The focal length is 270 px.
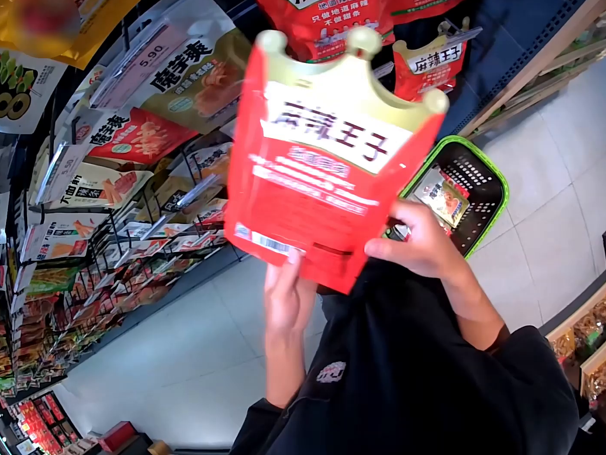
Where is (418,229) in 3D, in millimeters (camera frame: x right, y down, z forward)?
(123, 1, 267)

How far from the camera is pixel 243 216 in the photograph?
29.9 centimetres

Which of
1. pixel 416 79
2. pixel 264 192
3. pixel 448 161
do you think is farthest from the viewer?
pixel 448 161

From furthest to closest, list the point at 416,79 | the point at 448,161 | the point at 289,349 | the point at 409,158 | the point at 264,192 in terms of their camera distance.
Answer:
the point at 448,161
the point at 416,79
the point at 289,349
the point at 264,192
the point at 409,158

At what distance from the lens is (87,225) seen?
0.46 m

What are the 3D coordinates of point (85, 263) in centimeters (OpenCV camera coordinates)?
(-70.8, 10.6, 64.3)

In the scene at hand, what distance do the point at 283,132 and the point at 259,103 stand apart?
35mm

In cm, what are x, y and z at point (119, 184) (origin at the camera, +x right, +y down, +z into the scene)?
(-37.0, -9.1, 44.1)

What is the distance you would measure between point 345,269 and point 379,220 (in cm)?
7.4

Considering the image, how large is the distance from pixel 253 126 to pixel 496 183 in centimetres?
105.0

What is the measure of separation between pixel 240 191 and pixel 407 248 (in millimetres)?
184

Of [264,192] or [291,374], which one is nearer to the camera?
[264,192]

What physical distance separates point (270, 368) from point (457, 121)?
1.02 metres

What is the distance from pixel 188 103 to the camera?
13.20 inches

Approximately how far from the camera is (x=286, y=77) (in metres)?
0.21

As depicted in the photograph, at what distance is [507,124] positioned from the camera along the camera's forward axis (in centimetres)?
114.3

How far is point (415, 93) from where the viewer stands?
617mm

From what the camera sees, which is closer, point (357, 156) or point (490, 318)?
point (357, 156)

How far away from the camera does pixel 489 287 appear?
122.2 centimetres

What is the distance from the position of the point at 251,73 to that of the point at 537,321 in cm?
187.3

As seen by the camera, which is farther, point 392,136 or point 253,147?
point 253,147

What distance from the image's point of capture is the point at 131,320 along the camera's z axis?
148.8 cm

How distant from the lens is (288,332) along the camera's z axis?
33.0 cm
